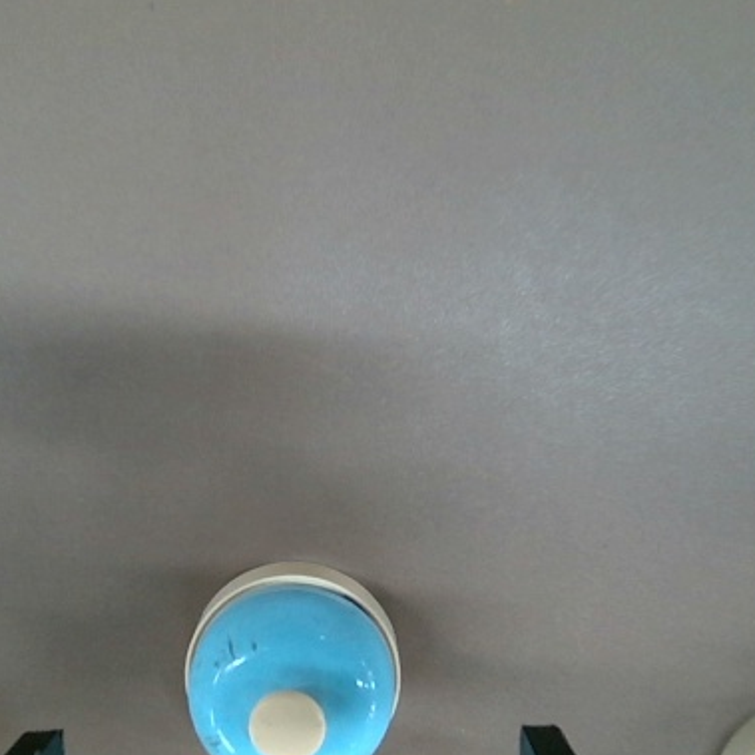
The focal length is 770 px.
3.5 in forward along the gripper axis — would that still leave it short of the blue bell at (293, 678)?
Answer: nope
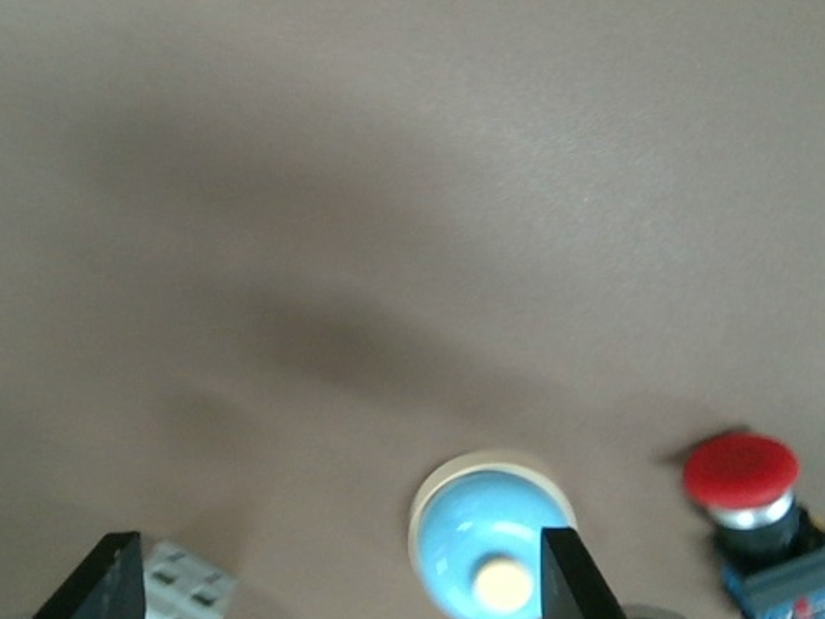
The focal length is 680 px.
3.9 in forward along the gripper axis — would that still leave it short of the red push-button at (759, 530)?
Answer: nope
